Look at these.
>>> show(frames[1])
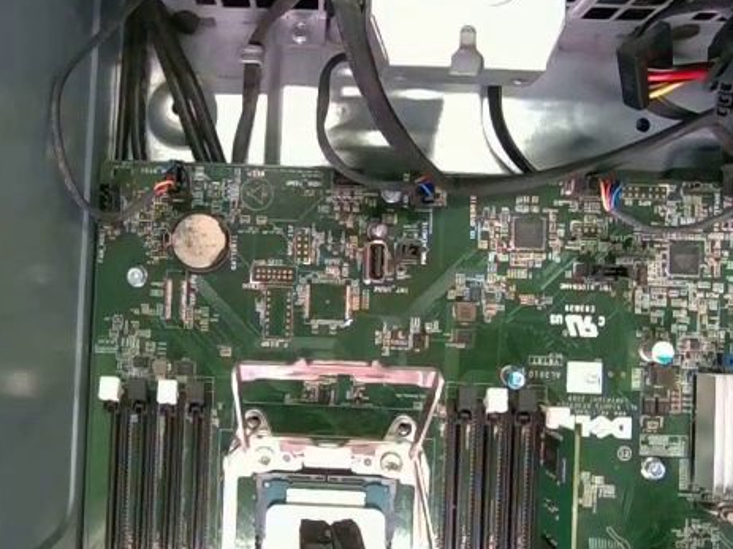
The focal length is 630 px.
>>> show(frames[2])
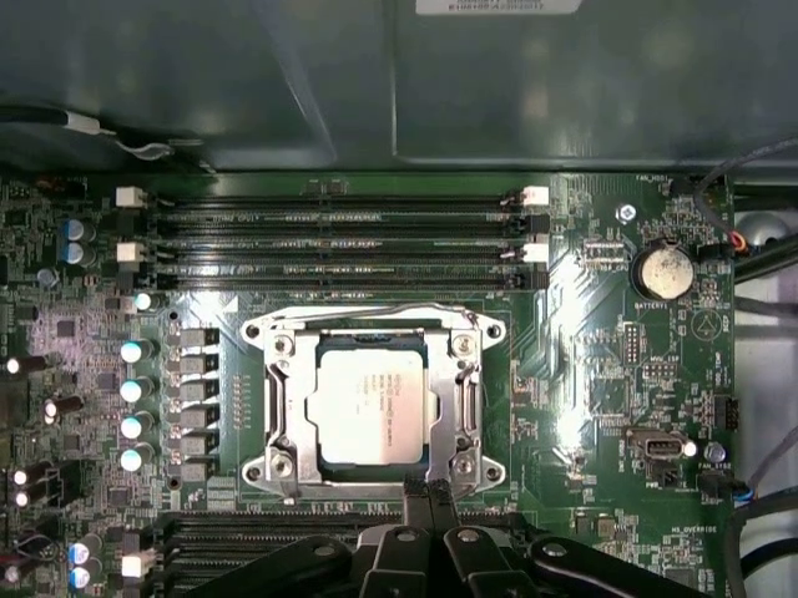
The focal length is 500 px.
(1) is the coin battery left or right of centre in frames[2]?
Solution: Right
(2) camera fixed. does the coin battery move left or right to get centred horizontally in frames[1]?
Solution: Right
